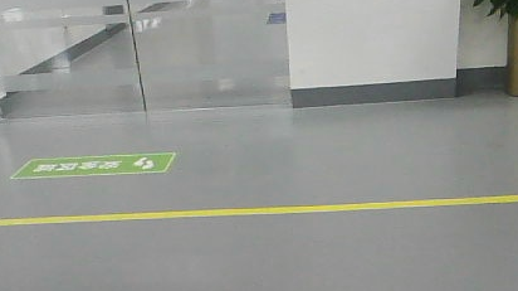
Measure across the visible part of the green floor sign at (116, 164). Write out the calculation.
Physical size ≈ 72.4 cm
Opposite edges: (20, 169), (170, 162)
Apparent size = √((170 - 20)² + (169 - 162)²) = 150 px
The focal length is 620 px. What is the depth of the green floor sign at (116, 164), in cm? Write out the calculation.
Depth = focal length × physical size / apparent size = 620 × 72.4 / 150 = 299.3 cm
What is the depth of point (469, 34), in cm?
348.4
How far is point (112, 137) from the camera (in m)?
3.308
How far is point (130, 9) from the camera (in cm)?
344.6
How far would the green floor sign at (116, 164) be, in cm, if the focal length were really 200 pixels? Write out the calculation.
Depth = focal length × physical size / apparent size = 200 × 72.4 / 150 = 96.5 cm
